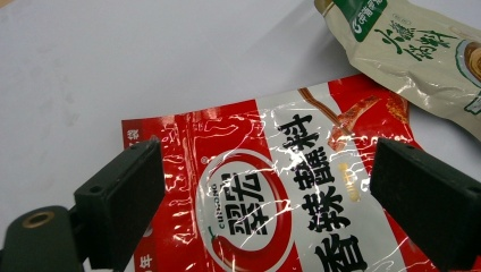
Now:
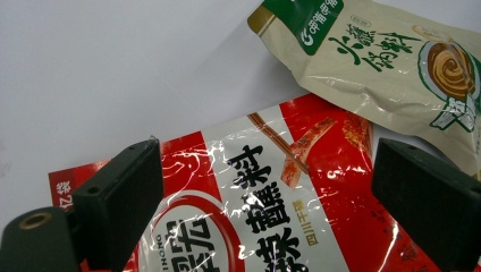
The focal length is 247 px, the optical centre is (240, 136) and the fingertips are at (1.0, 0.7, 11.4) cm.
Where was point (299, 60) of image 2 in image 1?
[351, 44]
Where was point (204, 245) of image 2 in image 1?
[255, 196]
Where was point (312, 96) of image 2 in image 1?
[359, 77]
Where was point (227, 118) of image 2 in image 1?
[277, 92]
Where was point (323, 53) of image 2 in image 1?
[370, 41]
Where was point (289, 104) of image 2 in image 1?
[337, 83]
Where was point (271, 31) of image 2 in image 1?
[331, 14]
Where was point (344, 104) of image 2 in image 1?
[388, 85]
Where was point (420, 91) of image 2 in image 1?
[457, 78]
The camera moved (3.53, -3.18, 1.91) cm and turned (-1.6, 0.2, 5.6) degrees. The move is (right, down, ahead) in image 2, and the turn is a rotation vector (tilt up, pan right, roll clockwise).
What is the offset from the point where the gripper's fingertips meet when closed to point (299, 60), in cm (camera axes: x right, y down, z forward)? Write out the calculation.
Same point in image 1: (351, 44)
Lens distortion: small
With the camera's turn undone = (351, 44) rotated by (1.6, -0.2, -5.6) degrees = (341, 26)
Disparity in x = 341 − 299 = 42 px
Pixels from centre = 341 − 240 = 101 px
Depth = (focal length × move right − pixels from centre × move ahead) ÷ disparity = (247 × 3.53 − 101 × 1.91) ÷ 42 = (871.91 − 192.91) ÷ 42 = 679 ÷ 42 = 16.2 cm
Right of the camera = (x − centre x) × depth ÷ focal length = (299 − 240) × 16.2 ÷ 247 = 3.9 cm
Down from the camera = (y − centre y) × depth ÷ focal length = (60 − 136) × 16.2 ÷ 247 = -5.0 cm
Offset = (right, down, depth) − fingertips = (3.9, -5.0, 16.2) − (1.0, 0.7, 11.4) = (2.9, -5.7, 4.8) cm
Would the fingertips close on that exact spot? no
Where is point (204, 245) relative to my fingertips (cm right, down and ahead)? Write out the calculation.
Same point in image 1: (255, 196)
Lens distortion: small
With the camera's turn undone = (255, 196) rotated by (1.6, -0.2, -5.6) degrees = (259, 187)
Disparity in y = 187 − 245 = -58 px
Pixels from centre = 187 − 136 = 51 px
Depth = (focal length × move down − pixels from centre × move ahead) ÷ disparity = (247 × (-3.18) − 51 × 1.91) ÷ (-58) = (-785.46 − 97.41) ÷ (-58) = -882.87 ÷ (-58) = 15.2 cm
Right of the camera = (x − centre x) × depth ÷ focal length = (204 − 240) × 15.2 ÷ 247 = -2.2 cm
Down from the camera = (y − centre y) × depth ÷ focal length = (245 − 136) × 15.2 ÷ 247 = 6.7 cm
Offset = (right, down, depth) − fingertips = (-2.2, 6.7, 15.2) − (1.0, 0.7, 11.4) = (-3.2, 6.0, 3.8) cm
Would the fingertips close on that exact spot? no
